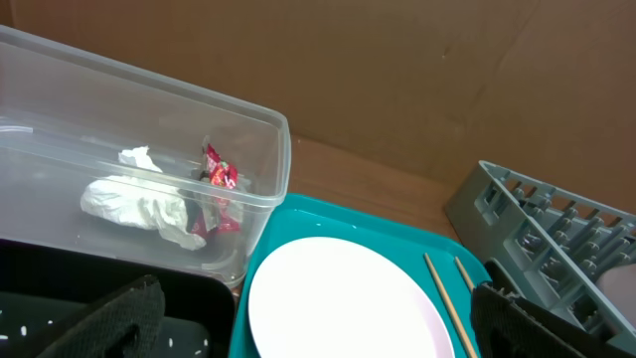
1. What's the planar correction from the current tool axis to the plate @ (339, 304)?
Right by 0.8 in and down by 6.5 in.
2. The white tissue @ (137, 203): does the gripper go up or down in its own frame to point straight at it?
Down.
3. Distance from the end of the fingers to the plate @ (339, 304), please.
8.8 in.
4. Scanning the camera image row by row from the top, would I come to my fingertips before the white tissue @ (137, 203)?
No.
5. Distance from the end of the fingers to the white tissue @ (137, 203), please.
9.5 in.
